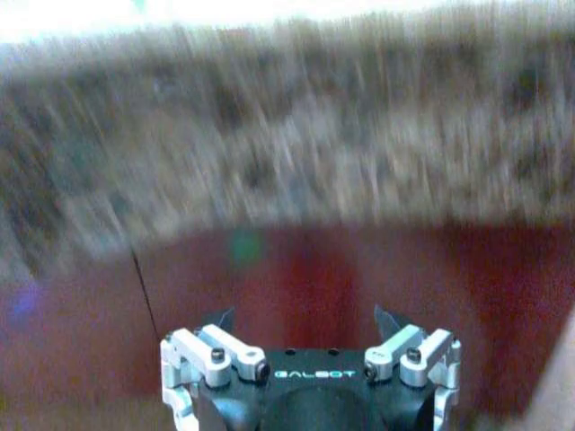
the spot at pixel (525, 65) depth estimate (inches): 12.9
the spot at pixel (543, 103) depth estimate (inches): 13.5
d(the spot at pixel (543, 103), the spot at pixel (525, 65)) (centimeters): 4.6
